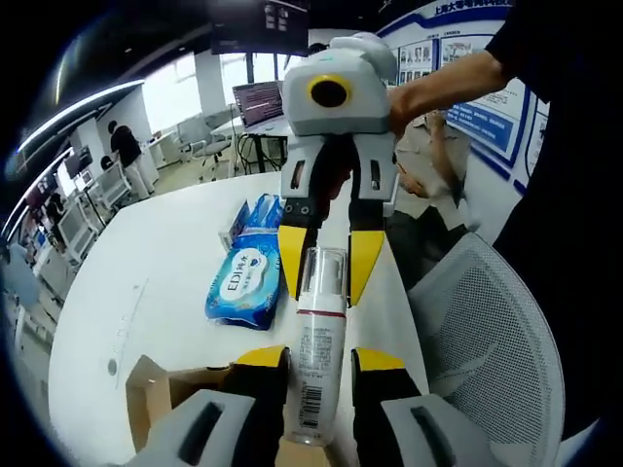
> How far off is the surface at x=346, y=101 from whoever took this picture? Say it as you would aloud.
four inches
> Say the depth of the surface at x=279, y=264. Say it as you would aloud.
thirteen inches
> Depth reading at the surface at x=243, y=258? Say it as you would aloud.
thirteen inches
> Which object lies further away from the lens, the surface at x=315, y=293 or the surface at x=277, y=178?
the surface at x=277, y=178
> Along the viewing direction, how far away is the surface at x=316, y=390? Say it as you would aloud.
four inches
